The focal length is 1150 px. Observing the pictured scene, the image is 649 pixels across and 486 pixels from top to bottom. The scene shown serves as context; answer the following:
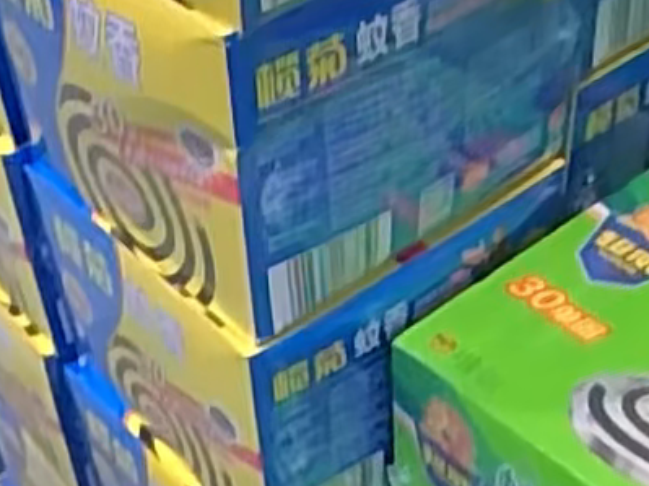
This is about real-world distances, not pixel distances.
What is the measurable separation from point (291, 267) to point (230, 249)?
0.063 feet

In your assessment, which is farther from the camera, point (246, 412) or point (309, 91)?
point (246, 412)

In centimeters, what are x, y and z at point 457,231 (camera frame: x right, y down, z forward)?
(4.2, -0.4, 37.0)

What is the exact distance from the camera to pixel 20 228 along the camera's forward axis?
44.0 centimetres

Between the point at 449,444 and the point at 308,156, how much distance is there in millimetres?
108

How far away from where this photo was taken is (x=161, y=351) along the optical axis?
0.381 m

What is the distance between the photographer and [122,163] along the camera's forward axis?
345mm

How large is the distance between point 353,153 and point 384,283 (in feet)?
0.187

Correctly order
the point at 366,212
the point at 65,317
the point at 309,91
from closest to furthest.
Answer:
the point at 309,91 → the point at 366,212 → the point at 65,317

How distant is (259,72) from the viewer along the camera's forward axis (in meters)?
0.278

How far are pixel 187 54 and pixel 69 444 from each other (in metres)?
0.287

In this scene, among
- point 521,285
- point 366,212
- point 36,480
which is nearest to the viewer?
point 366,212

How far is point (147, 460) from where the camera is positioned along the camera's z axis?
439mm

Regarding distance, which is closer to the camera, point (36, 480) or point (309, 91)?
point (309, 91)

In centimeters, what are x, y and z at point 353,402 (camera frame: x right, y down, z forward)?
(0.9, 5.2, 37.7)

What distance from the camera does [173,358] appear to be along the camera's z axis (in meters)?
0.376

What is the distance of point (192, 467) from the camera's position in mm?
416

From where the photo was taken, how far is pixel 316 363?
350 millimetres

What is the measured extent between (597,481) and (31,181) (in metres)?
0.223

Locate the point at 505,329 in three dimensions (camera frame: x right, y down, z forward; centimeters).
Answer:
(5.5, 2.7, 35.9)

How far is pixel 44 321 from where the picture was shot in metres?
0.482

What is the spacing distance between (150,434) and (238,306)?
0.457 feet

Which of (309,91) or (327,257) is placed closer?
(309,91)
